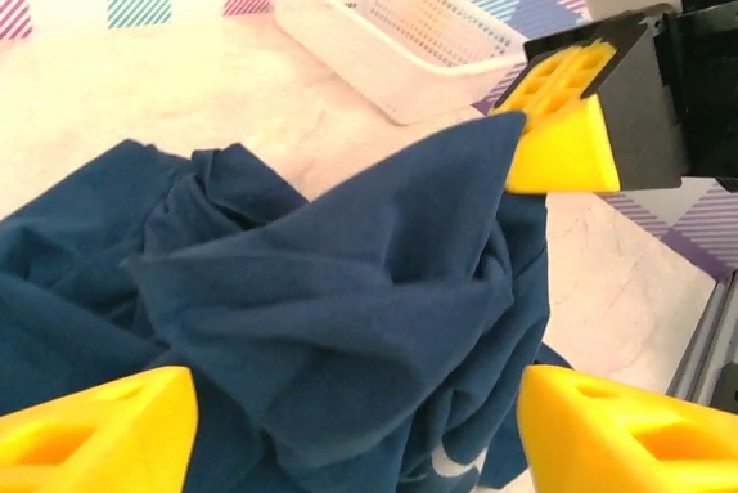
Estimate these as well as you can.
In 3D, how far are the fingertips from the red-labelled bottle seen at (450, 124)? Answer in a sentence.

There isn't a red-labelled bottle in this view.

